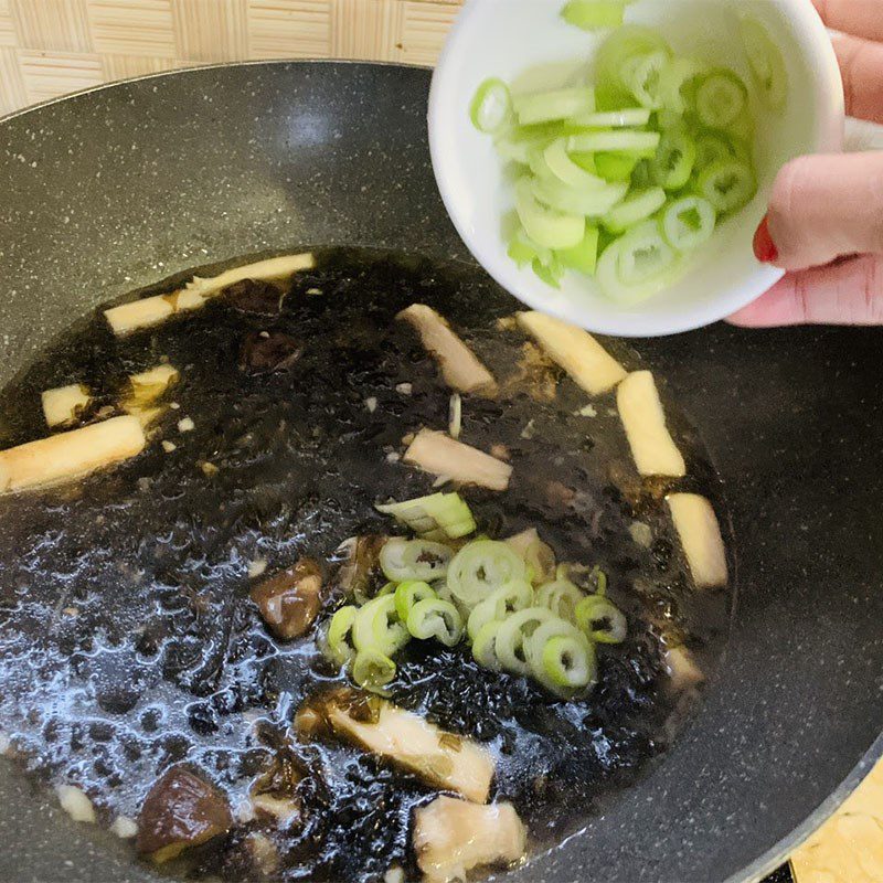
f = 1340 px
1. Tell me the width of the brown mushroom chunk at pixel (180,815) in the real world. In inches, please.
~1.0 in
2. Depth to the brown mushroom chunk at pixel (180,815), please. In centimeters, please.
~33.9 cm
